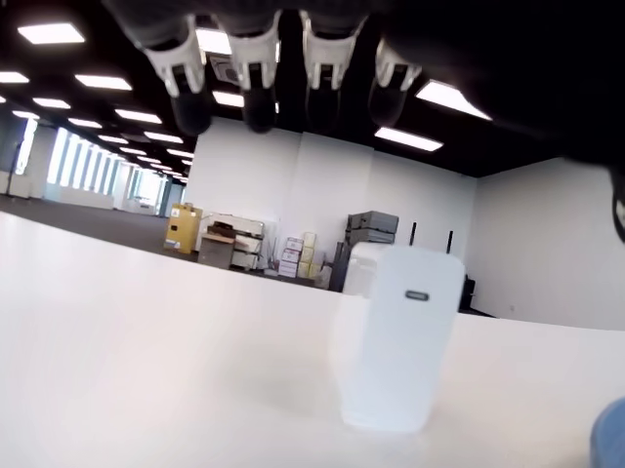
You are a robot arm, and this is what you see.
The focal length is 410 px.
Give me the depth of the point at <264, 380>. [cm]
roughly 14.8 centimeters
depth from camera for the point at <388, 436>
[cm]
roughly 11.4 centimeters
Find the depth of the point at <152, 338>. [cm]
roughly 16.4 centimeters
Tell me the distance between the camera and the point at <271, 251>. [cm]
roughly 619.0 centimeters
